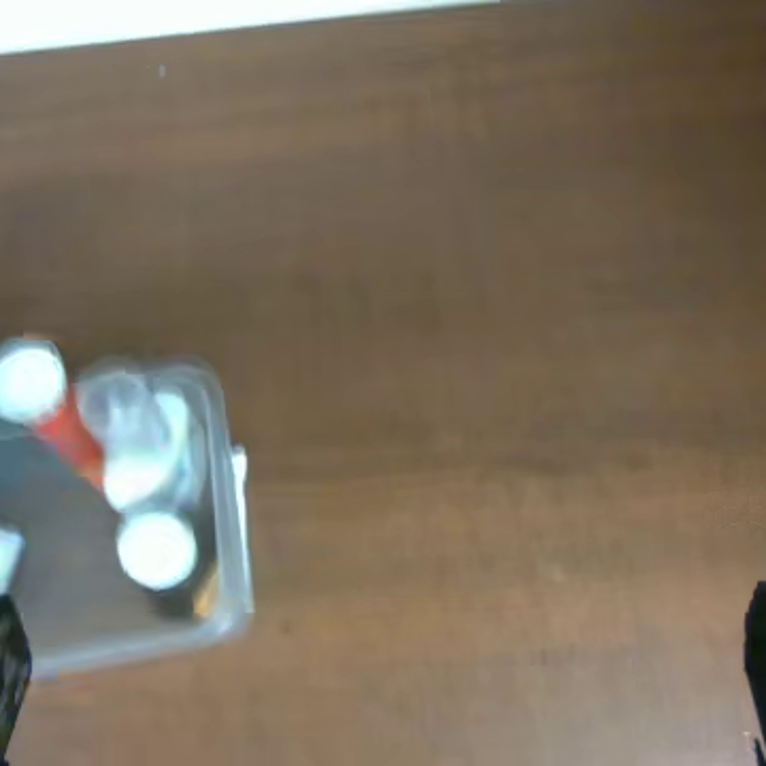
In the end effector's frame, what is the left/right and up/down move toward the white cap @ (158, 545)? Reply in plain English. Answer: Go 8.5 cm left and 11.2 cm down.
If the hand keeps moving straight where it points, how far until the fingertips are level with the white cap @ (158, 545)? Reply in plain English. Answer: Looks like 16.3 cm.
